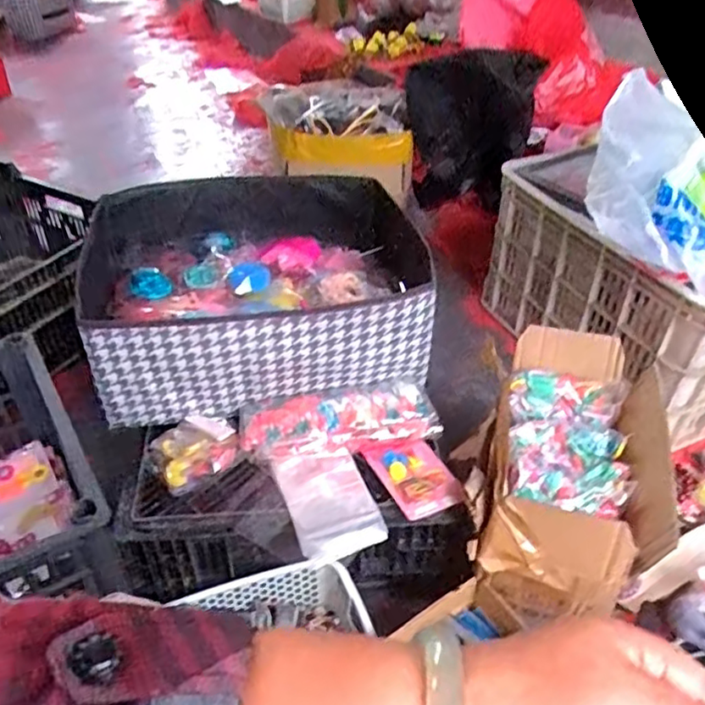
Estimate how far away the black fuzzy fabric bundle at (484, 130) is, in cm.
140.4
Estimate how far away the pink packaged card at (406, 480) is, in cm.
73.5
